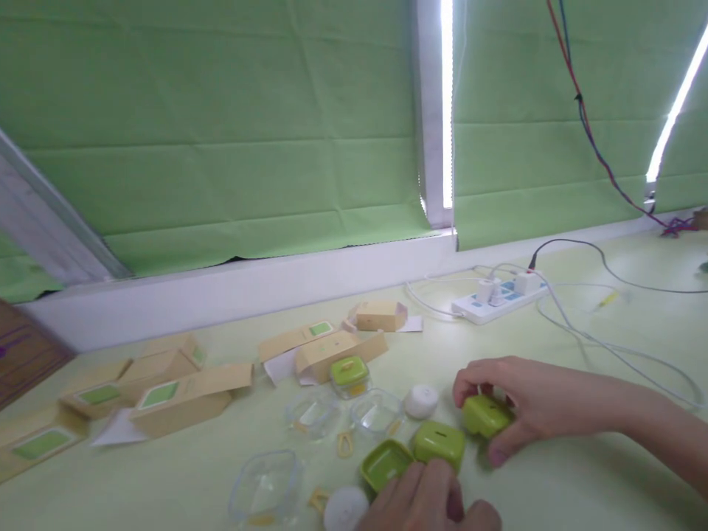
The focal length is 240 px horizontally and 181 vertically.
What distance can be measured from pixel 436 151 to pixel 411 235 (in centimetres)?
27.2

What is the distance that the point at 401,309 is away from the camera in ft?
1.406

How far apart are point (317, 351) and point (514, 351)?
0.287m

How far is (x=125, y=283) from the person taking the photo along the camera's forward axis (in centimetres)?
53.5

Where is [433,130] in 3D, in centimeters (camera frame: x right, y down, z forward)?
(18.0, -40.2, 52.7)

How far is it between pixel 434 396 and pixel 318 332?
8.02 inches

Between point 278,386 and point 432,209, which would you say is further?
point 432,209

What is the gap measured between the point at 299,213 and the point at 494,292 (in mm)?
488

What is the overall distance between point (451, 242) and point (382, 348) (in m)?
0.387

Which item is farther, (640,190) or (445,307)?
(640,190)

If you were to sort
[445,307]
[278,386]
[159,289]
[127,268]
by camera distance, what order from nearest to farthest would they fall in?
[278,386], [445,307], [159,289], [127,268]

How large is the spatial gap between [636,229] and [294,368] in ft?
3.739

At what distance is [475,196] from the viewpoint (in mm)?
546

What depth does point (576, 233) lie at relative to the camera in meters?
0.651

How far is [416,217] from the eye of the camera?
659mm

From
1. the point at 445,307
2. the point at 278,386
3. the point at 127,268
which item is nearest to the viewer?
the point at 278,386

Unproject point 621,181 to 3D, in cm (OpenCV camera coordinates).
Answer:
(79.8, -33.5, 61.9)

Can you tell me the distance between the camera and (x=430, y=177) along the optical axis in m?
0.582

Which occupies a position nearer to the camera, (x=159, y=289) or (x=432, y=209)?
(x=159, y=289)

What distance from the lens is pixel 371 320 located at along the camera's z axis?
1.376 ft

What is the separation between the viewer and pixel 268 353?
0.377 meters

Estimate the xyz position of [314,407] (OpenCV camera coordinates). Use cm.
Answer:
(-4.7, 23.3, 30.3)

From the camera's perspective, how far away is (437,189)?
59.8 cm
